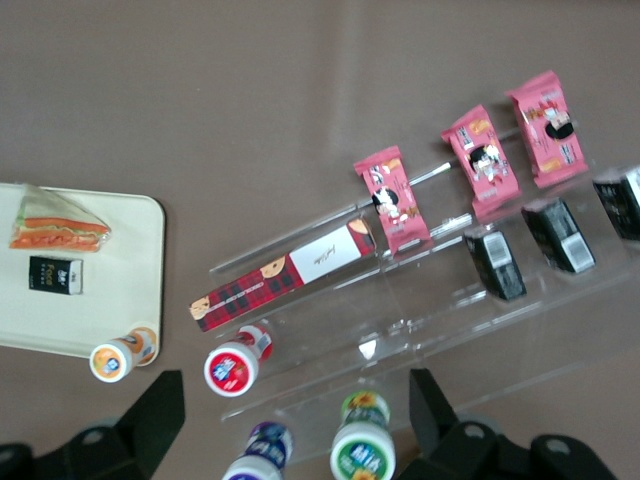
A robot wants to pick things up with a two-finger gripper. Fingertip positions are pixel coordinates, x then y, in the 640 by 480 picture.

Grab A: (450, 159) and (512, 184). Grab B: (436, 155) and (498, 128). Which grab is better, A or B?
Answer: B

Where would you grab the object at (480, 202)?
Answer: [[448, 178], [509, 152]]

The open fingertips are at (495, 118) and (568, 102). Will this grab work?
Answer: Yes

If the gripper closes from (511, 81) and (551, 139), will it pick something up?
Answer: No

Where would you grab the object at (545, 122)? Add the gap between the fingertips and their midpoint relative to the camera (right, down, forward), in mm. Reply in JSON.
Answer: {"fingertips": [[503, 150], [576, 118]], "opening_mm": 90, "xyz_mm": [261, -129, 465]}

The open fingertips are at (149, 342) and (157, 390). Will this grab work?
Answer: No

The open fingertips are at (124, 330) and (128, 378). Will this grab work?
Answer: Yes

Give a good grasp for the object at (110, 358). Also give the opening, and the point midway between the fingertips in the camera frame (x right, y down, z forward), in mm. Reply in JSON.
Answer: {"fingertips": [[109, 332], [135, 378]], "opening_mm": 75, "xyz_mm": [-290, 165, 548]}

